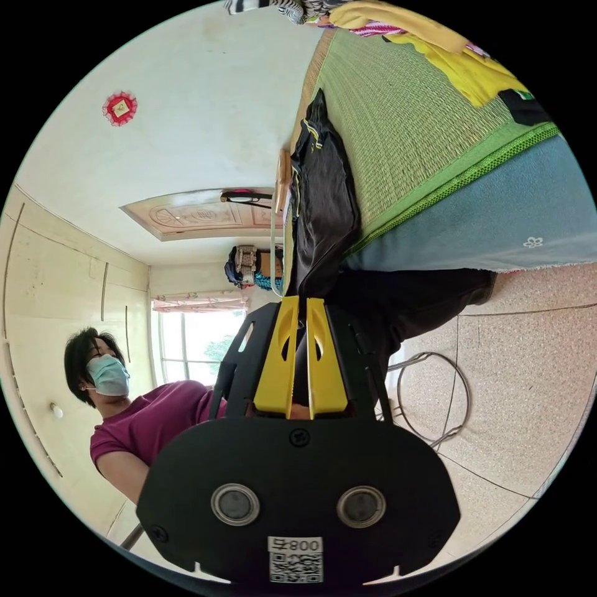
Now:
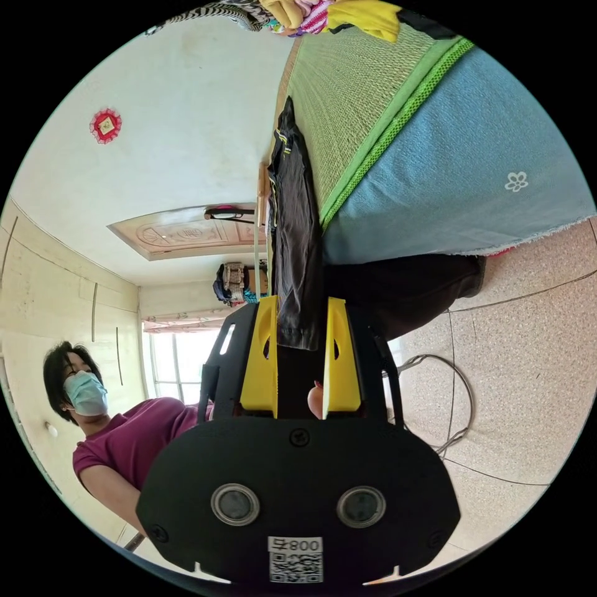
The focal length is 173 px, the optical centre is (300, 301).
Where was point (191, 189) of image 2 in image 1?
[209, 172]
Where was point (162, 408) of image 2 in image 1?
[185, 392]
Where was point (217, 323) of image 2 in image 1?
[227, 304]
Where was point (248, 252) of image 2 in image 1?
[262, 235]
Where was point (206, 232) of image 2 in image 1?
[220, 214]
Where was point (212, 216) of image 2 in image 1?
[229, 199]
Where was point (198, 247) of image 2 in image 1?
[212, 228]
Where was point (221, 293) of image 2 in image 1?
[232, 275]
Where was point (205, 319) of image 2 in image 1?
[215, 300]
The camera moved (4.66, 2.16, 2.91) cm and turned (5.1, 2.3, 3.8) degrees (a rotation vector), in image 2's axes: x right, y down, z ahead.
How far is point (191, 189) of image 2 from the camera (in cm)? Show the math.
In image 1: (209, 172)
Lens distortion: too large to triangulate
Depth: about 109.4 cm
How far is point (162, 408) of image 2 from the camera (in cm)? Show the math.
In image 1: (185, 392)
Lens distortion: too large to triangulate
Depth: about 30.7 cm
